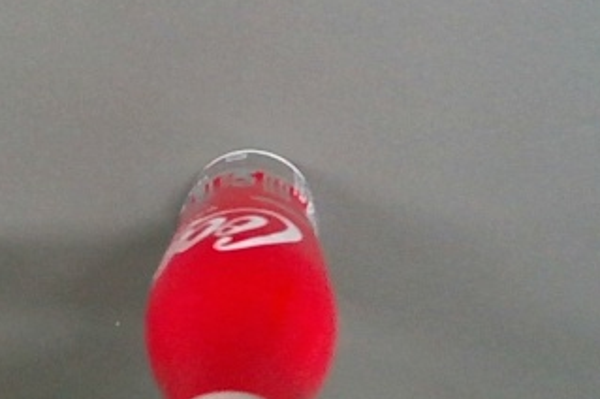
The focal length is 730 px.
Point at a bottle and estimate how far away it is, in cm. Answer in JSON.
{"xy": [243, 309], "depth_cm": 15.9}
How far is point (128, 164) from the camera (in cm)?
29.5
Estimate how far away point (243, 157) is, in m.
0.284
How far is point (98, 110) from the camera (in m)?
0.290
